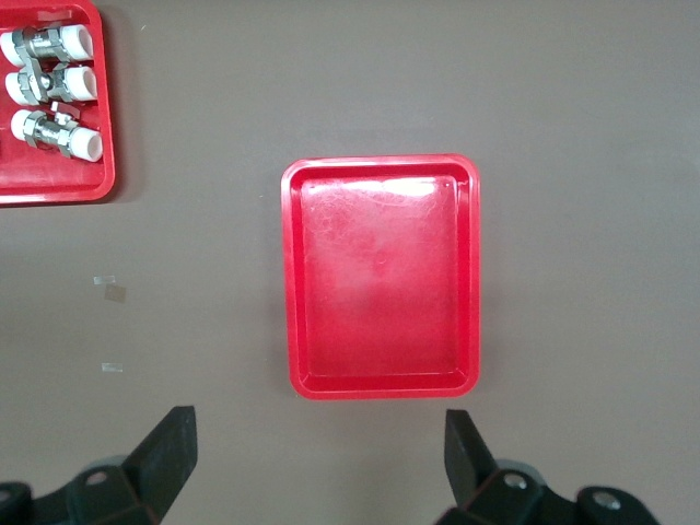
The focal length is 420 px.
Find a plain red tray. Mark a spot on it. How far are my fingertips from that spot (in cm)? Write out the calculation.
Where the fingertips would meet: at (324, 418), depth ≈ 16.4 cm
Plain red tray: at (380, 230), depth ≈ 59.4 cm
Ahead = object depth − fingertip depth = 59.4 − 16.4 = 43.0 cm
Right of the fingertips ≈ 4.9 cm
Down from the fingertips ≈ -10.7 cm
Distance = √(ahead² + right² + down²) = √(43.0² + 4.9² + (-10.7)²) = 44.6 cm
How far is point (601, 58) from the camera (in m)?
0.565
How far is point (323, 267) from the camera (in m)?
0.600
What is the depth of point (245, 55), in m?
0.575
